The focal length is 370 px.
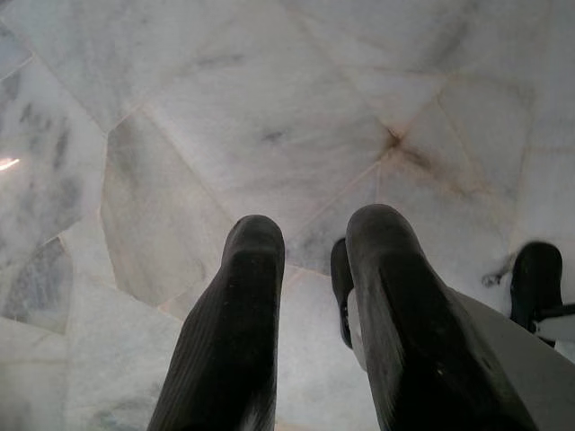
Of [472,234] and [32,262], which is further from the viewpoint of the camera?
[32,262]

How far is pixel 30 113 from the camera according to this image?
2.276ft

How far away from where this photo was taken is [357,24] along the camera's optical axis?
63.9cm

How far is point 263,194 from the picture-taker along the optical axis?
67.6 centimetres

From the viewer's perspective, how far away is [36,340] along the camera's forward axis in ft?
2.394

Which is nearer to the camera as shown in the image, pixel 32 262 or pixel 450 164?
pixel 450 164

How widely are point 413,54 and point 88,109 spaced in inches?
23.55

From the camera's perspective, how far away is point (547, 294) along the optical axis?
586 mm

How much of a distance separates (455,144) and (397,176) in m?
0.112

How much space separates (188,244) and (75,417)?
1.389ft

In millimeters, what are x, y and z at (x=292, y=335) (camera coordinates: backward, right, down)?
(-681, 6, 221)

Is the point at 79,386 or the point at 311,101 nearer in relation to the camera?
the point at 311,101

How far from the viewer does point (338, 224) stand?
666 mm

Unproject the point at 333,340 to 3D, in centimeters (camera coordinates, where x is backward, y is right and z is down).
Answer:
(-67.2, 8.1, 22.8)

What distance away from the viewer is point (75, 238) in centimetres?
70.8

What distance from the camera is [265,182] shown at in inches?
26.42

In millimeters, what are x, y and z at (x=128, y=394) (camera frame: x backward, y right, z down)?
(-721, -315, 352)

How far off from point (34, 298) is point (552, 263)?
94.8 cm

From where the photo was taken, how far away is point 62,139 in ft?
2.262

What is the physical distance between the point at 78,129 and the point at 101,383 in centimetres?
49.6

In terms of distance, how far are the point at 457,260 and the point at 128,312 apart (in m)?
0.621
